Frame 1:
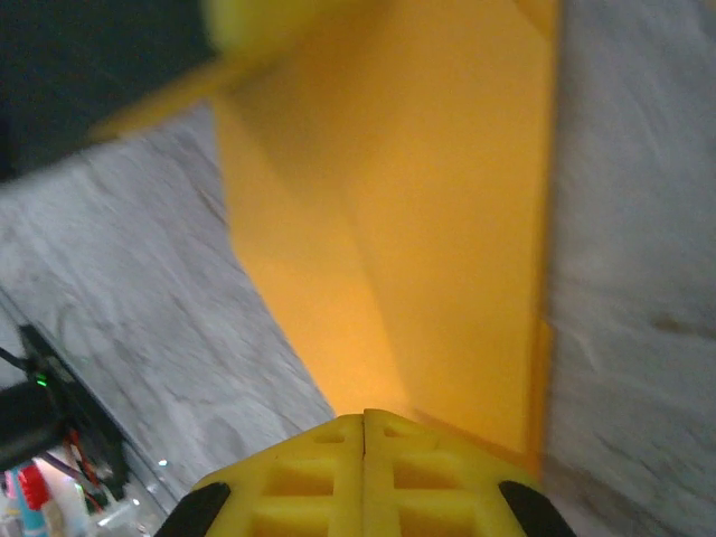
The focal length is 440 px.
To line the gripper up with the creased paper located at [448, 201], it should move 1.6cm right and 4.7cm up.
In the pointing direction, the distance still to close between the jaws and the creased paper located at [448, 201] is 1.3cm.
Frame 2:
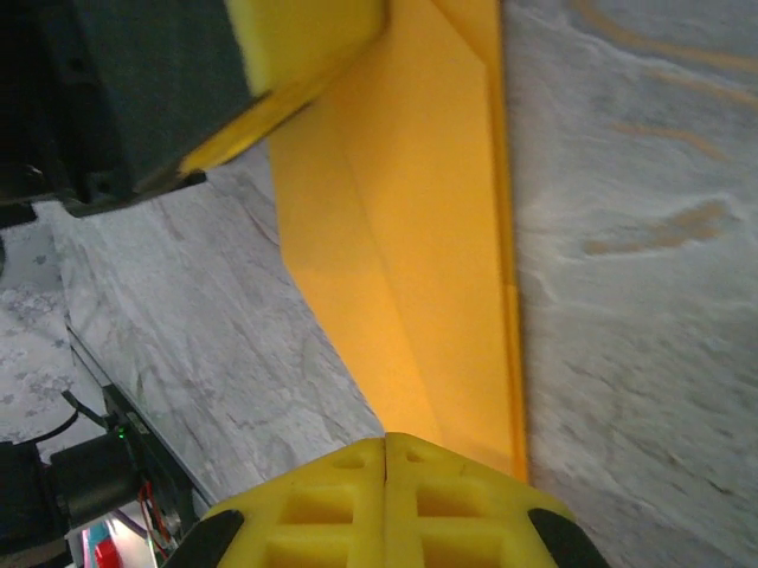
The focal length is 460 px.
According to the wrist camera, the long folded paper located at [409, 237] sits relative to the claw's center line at 3.1cm up.
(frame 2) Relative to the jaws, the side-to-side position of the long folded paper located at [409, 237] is 0.7cm right.
